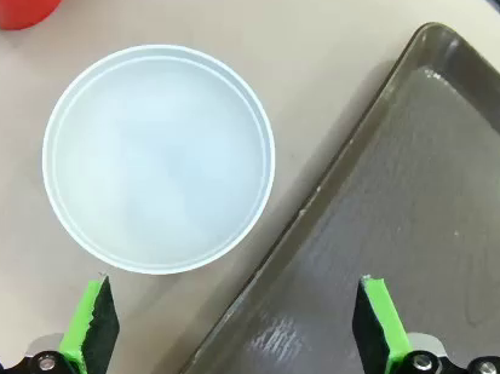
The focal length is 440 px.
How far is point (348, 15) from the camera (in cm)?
29.0
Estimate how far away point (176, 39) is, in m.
0.271
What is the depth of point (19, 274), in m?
0.235
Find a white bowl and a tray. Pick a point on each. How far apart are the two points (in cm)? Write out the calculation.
White bowl: pixel (160, 145), depth ≈ 25.7 cm
Tray: pixel (437, 202), depth ≈ 27.2 cm
Difference across the image ≈ 18.5 cm
Depth difference = 27.2 - 25.7 = 1.5 cm
Total distance = √(difference across the image² + depth difference²) = √(18.5² + 1.5²) = 18.6 cm
